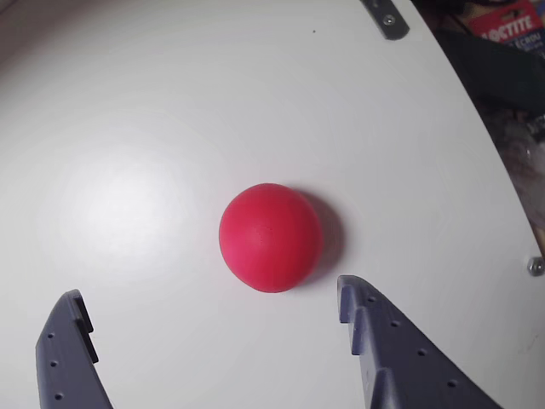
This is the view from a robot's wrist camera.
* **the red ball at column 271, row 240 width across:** 5.9 centimetres.
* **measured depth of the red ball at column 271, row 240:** 24.7 centimetres.
